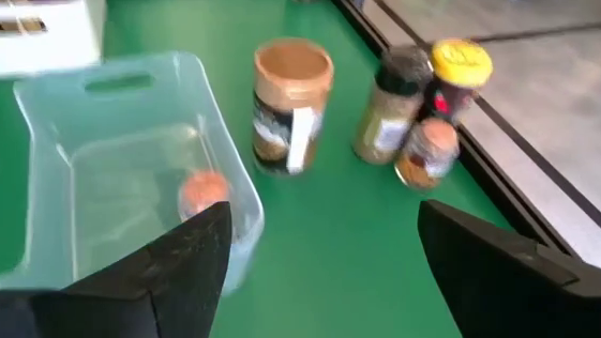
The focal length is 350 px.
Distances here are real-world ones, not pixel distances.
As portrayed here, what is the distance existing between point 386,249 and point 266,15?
39.7cm

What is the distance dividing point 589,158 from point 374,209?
6.460 feet

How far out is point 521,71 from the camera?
220.5cm

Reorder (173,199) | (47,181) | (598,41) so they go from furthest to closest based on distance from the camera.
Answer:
(598,41), (173,199), (47,181)

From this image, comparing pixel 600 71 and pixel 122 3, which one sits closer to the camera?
pixel 122 3

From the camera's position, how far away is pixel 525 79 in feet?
7.038

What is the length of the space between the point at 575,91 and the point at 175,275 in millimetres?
2708

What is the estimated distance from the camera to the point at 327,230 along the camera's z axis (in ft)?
0.995

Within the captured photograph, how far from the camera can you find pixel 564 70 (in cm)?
227.9

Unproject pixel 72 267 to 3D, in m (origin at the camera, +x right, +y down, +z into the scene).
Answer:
(-0.171, 0.074, 0.253)

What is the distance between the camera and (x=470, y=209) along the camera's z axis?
335 millimetres

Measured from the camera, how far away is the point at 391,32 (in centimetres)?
234.1

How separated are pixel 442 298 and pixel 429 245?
208 millimetres

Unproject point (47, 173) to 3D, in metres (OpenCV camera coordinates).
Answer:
(-0.193, 0.004, 0.256)

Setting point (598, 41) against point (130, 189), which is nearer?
point (130, 189)

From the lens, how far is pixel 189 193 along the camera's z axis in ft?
0.778

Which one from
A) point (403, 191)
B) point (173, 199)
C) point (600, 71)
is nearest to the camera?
point (173, 199)

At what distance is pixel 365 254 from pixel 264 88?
15.9cm

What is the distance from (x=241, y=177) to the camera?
0.792ft

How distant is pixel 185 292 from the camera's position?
7.1 centimetres

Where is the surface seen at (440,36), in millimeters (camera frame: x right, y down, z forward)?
(951, -901, 2361)

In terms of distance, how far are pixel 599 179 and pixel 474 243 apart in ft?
6.836
